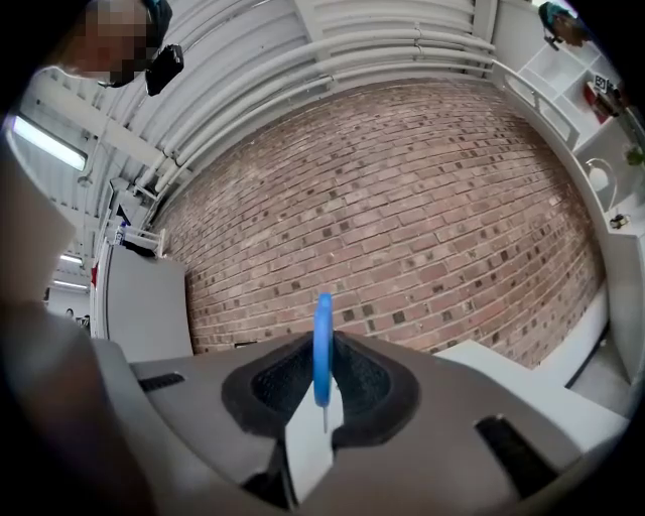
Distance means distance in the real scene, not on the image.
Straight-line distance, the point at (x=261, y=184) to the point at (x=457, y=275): 43.8 inches.
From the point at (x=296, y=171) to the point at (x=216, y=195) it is 28.8 inches.
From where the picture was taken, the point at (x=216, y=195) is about 39.7 inches away.
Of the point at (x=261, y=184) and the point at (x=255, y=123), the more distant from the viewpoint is the point at (x=255, y=123).
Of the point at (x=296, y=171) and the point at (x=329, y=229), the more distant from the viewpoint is the point at (x=296, y=171).
